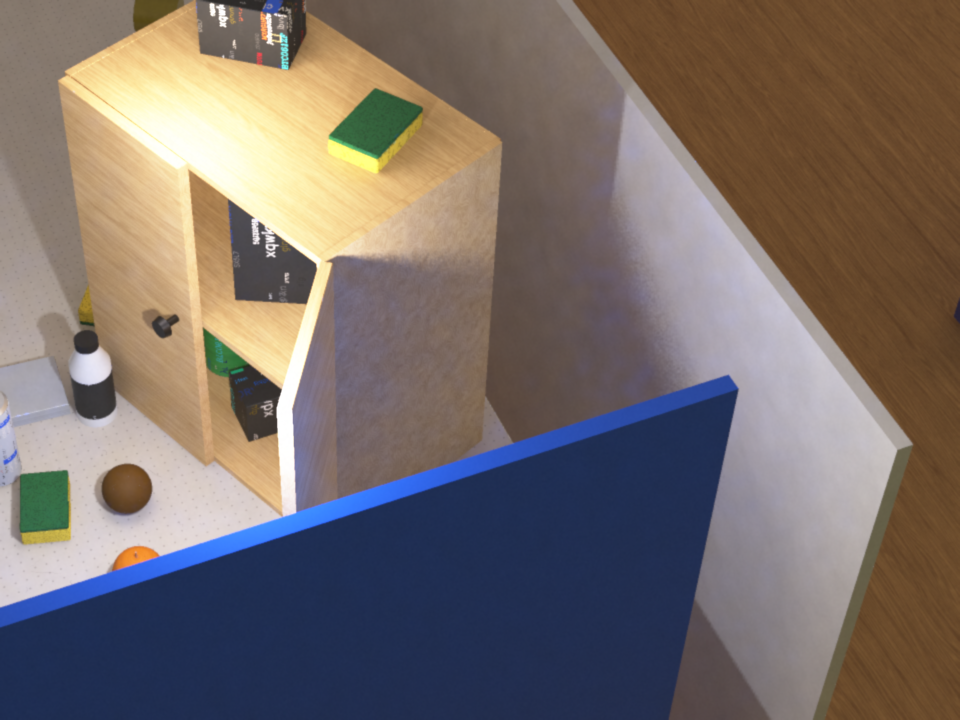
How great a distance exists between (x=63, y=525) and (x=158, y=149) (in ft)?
1.695

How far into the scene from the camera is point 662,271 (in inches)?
98.36

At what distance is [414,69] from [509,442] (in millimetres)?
916

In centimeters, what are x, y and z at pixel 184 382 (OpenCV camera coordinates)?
(-35.9, 2.7, 235.8)

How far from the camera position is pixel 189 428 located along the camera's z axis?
242.1 cm

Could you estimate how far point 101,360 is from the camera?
7.934ft

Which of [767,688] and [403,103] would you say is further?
[767,688]

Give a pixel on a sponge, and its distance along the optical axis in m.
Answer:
(45, 507), 2.359 m

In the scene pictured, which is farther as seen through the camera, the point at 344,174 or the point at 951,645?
the point at 951,645

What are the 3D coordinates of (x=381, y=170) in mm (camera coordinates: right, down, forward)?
(-106, -204, 2089)

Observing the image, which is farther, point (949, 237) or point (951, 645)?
point (949, 237)

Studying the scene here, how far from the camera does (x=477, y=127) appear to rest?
214.3cm

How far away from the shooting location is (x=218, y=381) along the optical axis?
2.535 meters

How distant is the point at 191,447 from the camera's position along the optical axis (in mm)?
2448

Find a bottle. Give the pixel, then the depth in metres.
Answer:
(92,381), 2.423 metres

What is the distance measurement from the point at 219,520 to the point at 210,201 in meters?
0.395

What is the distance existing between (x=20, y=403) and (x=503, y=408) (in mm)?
997

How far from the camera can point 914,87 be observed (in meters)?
4.104

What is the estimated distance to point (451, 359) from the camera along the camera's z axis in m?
2.316
